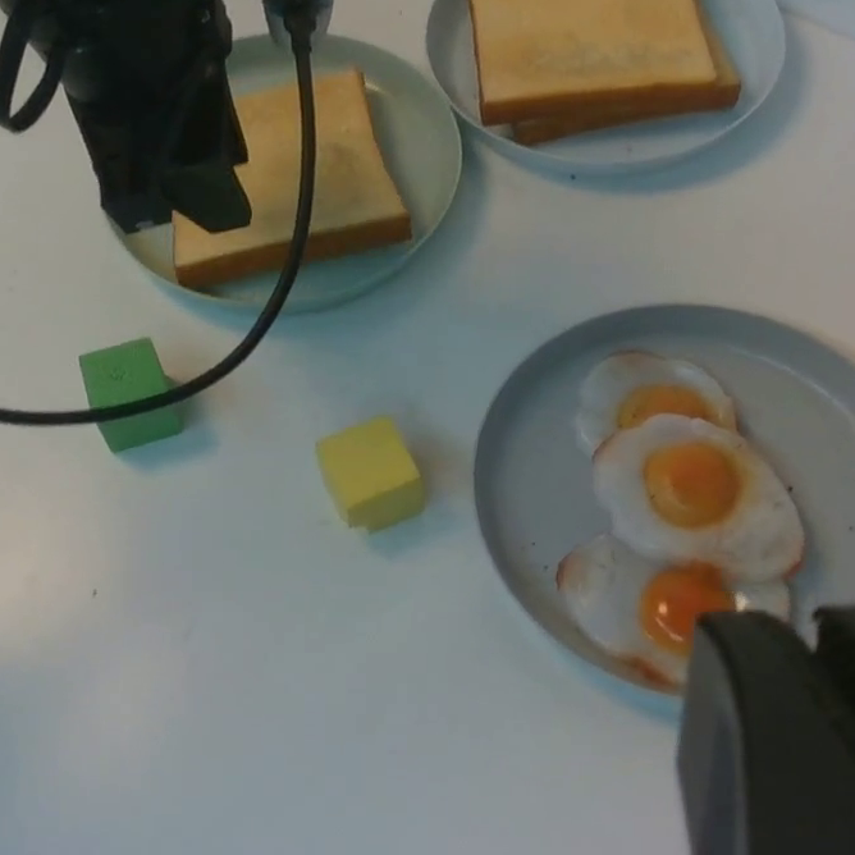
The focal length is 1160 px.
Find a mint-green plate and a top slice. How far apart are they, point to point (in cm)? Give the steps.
Mint-green plate: at (415, 126), depth ≈ 61.3 cm
Top slice: at (586, 21), depth ≈ 59.5 cm
Difference in the image plane ≈ 9.9 cm
Depth difference = 61.3 - 59.5 = 1.8 cm
Straight-line distance = √(difference in the image plane² + depth difference²) = √(9.9² + 1.8²) = 10.1 cm
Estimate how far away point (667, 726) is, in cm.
45.3
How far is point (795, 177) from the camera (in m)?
0.582
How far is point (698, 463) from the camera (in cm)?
48.1
